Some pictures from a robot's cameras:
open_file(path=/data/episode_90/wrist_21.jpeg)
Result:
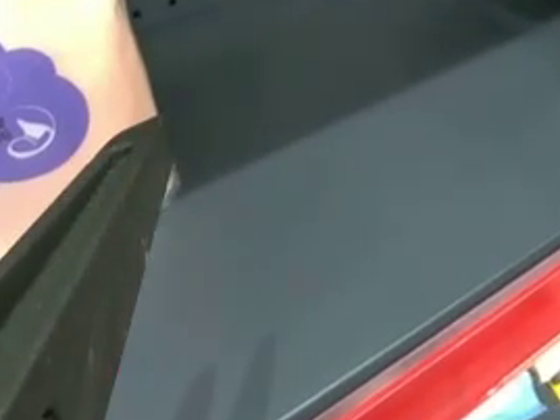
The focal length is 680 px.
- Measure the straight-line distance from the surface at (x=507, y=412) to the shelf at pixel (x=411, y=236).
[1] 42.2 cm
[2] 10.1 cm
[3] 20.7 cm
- [1] 42.2 cm
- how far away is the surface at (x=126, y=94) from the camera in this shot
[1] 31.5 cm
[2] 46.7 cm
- [1] 31.5 cm
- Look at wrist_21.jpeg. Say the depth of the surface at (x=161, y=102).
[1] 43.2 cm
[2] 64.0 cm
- [1] 43.2 cm
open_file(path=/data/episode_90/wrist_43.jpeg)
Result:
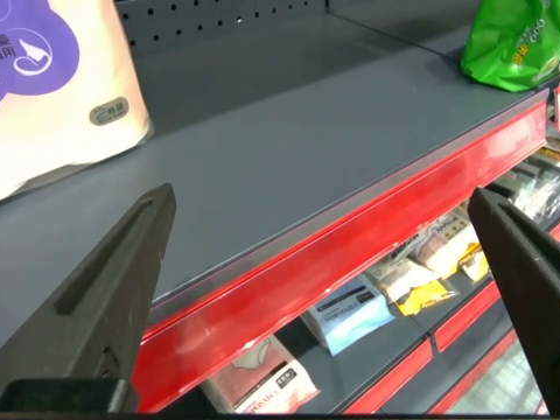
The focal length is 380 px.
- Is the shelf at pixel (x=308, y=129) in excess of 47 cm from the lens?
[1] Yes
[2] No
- [2] No
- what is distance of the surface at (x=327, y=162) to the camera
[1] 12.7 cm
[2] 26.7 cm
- [2] 26.7 cm
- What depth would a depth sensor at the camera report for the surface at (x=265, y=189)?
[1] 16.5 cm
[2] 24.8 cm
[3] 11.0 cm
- [2] 24.8 cm
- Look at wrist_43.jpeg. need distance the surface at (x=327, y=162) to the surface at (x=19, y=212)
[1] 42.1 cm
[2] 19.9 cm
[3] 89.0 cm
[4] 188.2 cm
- [2] 19.9 cm
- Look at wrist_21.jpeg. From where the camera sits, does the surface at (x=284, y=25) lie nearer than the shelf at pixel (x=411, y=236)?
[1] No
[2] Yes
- [1] No
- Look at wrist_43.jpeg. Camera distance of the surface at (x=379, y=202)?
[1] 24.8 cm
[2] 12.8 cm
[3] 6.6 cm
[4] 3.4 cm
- [1] 24.8 cm
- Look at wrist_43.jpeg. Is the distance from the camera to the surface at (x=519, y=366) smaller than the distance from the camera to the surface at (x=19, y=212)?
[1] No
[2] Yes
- [1] No
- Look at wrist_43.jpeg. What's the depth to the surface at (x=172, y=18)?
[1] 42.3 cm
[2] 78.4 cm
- [1] 42.3 cm
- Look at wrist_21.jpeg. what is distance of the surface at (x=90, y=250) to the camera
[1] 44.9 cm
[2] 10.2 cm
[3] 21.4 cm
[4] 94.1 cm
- [2] 10.2 cm
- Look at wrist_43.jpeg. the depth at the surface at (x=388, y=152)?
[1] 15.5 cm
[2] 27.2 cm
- [2] 27.2 cm
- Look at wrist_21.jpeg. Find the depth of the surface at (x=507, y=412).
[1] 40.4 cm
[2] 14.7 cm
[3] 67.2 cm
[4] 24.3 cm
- [3] 67.2 cm
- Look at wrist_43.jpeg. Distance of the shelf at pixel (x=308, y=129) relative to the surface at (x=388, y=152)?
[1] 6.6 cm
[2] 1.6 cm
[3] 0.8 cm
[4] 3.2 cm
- [1] 6.6 cm
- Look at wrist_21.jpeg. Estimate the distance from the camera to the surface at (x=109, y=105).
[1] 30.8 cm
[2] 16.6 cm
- [1] 30.8 cm
